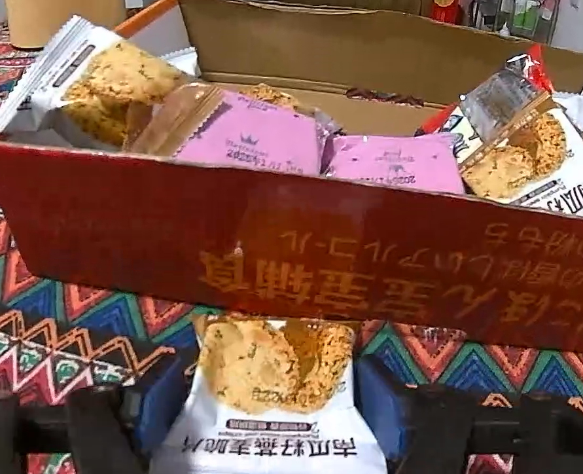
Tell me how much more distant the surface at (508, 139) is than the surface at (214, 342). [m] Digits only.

0.062

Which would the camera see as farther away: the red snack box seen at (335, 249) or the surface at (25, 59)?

surface at (25, 59)

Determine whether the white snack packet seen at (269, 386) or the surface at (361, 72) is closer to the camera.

white snack packet seen at (269, 386)

